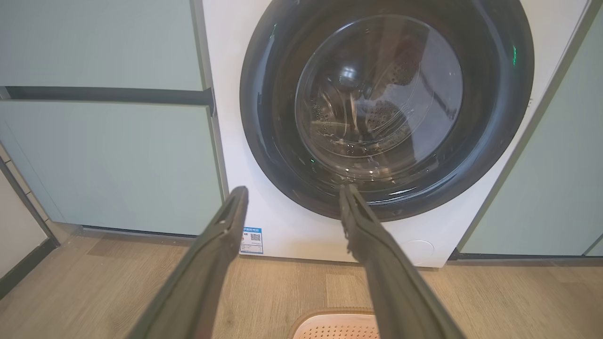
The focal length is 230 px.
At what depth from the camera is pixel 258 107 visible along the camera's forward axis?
1.319 feet

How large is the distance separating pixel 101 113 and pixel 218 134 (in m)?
0.245

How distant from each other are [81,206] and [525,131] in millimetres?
1083

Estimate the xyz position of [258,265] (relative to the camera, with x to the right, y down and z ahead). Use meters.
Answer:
(-0.122, 0.302, 0.670)

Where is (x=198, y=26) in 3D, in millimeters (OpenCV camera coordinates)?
(-165, -221, 368)

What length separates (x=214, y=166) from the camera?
51.5cm

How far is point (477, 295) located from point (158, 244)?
956 millimetres

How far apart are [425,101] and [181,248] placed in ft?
2.544

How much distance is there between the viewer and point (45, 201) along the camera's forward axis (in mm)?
613

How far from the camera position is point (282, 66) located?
0.375 metres

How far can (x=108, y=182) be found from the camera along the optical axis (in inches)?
21.93

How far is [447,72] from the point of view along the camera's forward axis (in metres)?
0.388

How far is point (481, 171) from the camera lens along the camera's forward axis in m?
0.426

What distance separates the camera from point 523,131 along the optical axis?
444 millimetres

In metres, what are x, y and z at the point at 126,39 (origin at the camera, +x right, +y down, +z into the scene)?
(-0.298, -0.212, 0.384)

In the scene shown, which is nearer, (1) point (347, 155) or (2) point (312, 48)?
(2) point (312, 48)

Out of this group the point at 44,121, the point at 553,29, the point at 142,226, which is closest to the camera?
the point at 553,29

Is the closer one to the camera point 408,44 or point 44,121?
point 408,44

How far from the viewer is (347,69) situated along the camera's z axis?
1.346 feet

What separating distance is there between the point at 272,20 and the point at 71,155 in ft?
1.853

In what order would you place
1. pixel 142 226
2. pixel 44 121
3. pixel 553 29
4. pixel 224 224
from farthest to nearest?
pixel 142 226
pixel 44 121
pixel 553 29
pixel 224 224

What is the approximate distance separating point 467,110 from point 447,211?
25.7cm

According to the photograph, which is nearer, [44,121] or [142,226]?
[44,121]
